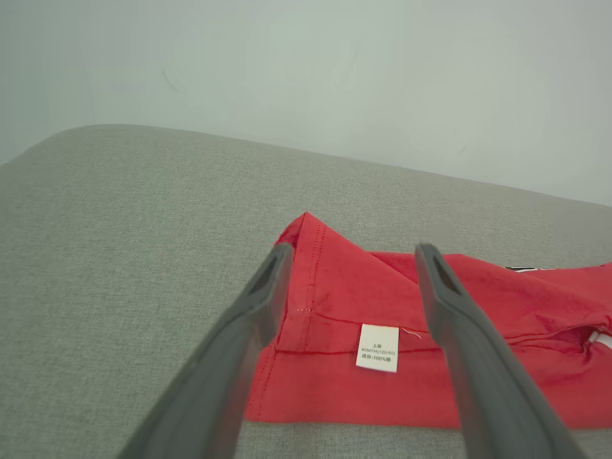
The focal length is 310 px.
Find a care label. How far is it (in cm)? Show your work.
Pixel: (377, 347)
Endpoints: (376, 369), (380, 326)
Size in the image = sqrt((380 - 376)**2 + (369 - 326)**2) = 43 px
Actual size ~ 2.8 cm
Distance = focal length * actual size / size in the image = 310 * 2.8 / 43 = 20.2 cm
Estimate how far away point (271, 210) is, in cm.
30.3
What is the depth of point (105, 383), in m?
0.165
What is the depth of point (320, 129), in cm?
59.9
